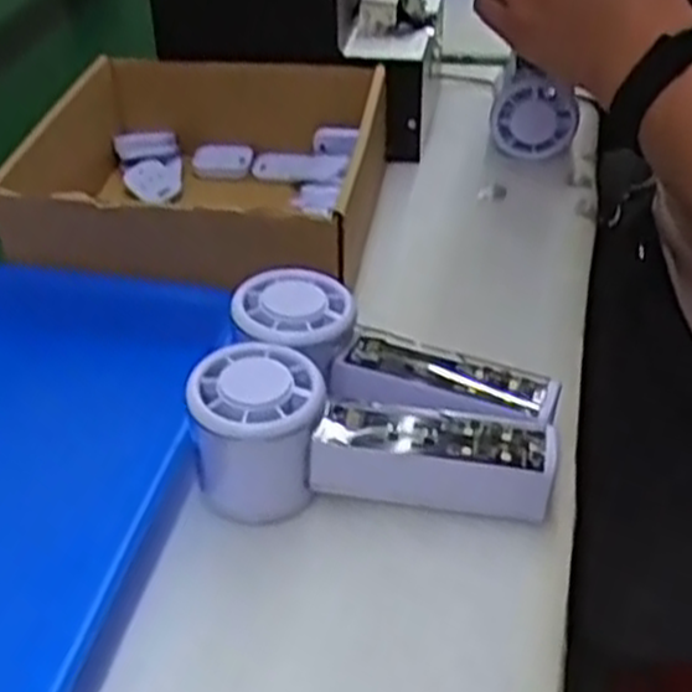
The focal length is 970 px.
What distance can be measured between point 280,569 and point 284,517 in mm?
27

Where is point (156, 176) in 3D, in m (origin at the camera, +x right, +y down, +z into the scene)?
(-0.128, -0.115, 0.655)

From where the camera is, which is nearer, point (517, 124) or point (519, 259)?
point (519, 259)

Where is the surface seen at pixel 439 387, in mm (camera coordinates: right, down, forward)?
(42, 19, 442)

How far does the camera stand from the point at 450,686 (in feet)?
1.189

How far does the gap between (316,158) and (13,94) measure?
234mm

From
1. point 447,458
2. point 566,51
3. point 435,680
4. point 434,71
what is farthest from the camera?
point 434,71

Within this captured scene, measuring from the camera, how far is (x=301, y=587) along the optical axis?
0.399 metres

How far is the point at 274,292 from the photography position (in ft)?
1.515

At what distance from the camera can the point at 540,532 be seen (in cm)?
41.4

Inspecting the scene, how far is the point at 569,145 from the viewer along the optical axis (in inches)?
26.50

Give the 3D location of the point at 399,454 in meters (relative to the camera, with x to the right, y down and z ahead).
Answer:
(0.023, 0.046, 0.410)

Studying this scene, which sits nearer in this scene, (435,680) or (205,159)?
(435,680)

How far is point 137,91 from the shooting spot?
0.676 meters

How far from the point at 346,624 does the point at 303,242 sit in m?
0.204

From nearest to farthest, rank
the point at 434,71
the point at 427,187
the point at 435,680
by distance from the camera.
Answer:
1. the point at 435,680
2. the point at 427,187
3. the point at 434,71

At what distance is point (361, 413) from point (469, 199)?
27.6 centimetres

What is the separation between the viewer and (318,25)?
25.39 inches

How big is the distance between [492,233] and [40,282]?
0.278 meters

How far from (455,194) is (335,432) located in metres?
0.291

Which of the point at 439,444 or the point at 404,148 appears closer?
the point at 439,444

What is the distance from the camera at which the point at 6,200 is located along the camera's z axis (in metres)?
0.523

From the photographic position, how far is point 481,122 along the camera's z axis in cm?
72.7
